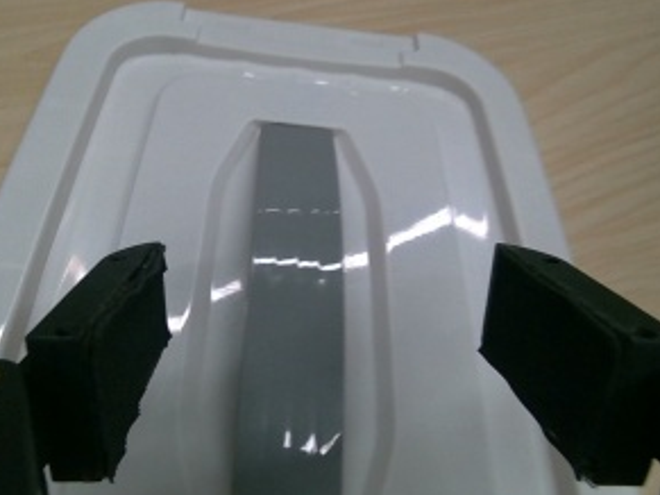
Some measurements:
Q1. Depth check: is the grey handle strip @ 298,262 in front of point 82,398 from the camera's point of view? (yes/no)
A1. No

Q2. Is the lid @ 438,173 less than 0.08 m from the camera? (yes/no)
A2. No

Q3. Tell me the distance between the camera and point 51,294. Give it in m.
A3. 0.132 m

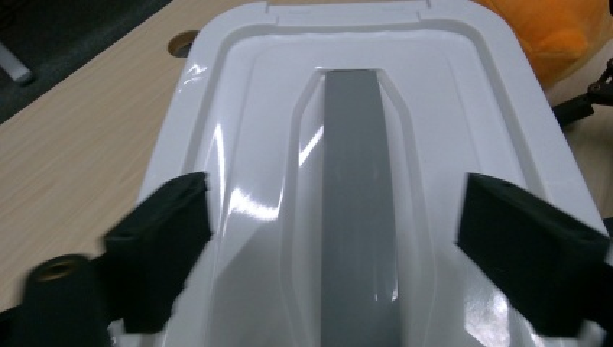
Q4. Depth check: is point 133,129 in front of the orange plush @ 538,28 from the camera's point of view? (yes/no)
A4. No

Q5. Is point 67,139 less than 0.6 m from the camera? (yes/no)
A5. Yes

Q6. Tell me the distance between the camera and point 590,96. Give it in m.
A6. 0.252 m

